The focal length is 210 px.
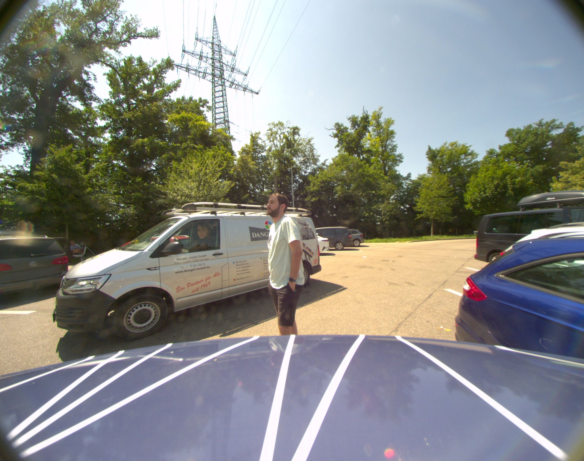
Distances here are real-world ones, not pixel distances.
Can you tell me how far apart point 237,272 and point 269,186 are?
2657 cm

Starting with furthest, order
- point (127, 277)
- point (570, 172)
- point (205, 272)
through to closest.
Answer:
point (570, 172), point (205, 272), point (127, 277)

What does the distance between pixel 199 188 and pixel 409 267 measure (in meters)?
15.3

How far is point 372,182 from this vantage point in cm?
2953

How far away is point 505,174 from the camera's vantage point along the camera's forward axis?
23982mm

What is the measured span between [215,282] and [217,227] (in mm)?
1024

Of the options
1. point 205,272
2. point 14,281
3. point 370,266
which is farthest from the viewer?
point 370,266

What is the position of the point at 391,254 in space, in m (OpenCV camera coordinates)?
(6.18, 1.33, 12.88)

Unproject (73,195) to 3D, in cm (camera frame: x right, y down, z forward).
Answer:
(-1267, -217, 1185)

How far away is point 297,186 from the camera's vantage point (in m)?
30.1

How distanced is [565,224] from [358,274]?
489cm

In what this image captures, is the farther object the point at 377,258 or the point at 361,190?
the point at 361,190

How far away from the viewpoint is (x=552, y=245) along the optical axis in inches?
127

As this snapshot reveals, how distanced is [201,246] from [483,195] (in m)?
32.5

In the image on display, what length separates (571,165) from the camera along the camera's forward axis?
46.8ft

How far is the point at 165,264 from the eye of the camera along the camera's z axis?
2.97 meters

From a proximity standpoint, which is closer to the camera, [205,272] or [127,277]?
[127,277]

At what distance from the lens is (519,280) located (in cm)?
151

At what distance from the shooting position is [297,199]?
93.3ft

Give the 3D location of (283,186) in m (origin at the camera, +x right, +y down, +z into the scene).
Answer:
(-1.37, -6.56, 29.03)

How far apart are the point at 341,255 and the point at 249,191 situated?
16.9 metres

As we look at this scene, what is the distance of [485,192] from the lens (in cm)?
2495

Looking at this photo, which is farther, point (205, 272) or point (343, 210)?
point (343, 210)
